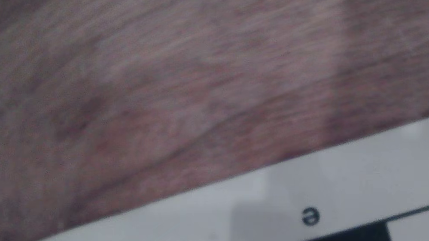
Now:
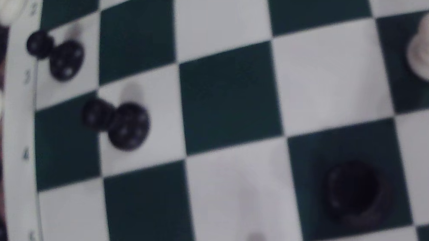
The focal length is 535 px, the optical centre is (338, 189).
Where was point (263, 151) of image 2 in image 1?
out of view
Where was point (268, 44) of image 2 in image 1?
out of view
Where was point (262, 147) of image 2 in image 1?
out of view
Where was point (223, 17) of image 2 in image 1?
out of view
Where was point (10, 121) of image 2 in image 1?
out of view
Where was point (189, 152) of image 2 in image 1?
out of view
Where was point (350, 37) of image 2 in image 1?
out of view
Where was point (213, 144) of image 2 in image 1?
out of view
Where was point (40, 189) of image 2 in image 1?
out of view
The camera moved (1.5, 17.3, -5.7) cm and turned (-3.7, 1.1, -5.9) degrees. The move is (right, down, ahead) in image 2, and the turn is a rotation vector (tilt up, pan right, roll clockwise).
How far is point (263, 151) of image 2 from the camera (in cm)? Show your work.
Same point in image 1: out of view, so can't triangulate
Estimated depth ≈ 18.1 cm
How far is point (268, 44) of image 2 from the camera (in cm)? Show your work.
Same point in image 1: out of view, so can't triangulate
Estimated depth ≈ 18.5 cm
